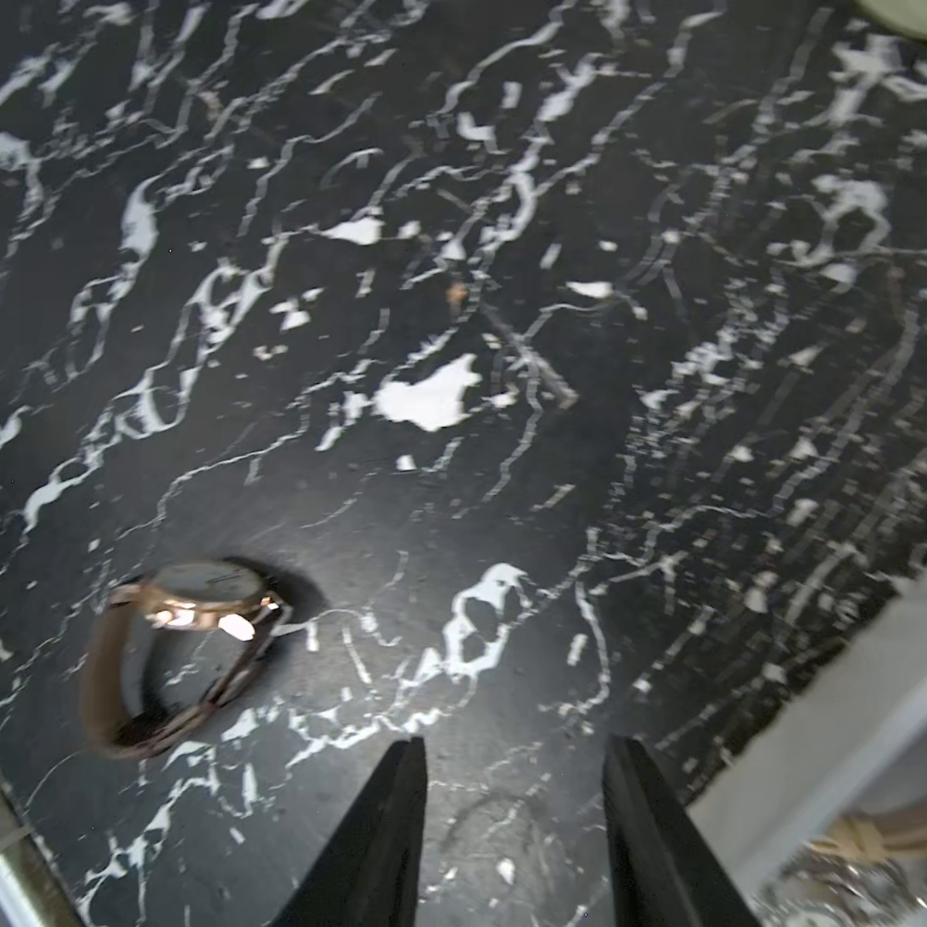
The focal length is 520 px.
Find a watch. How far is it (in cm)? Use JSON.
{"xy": [195, 593], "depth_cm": 17.5}
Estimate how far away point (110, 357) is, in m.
0.219
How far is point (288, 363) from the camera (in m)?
0.212
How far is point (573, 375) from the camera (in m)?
0.202
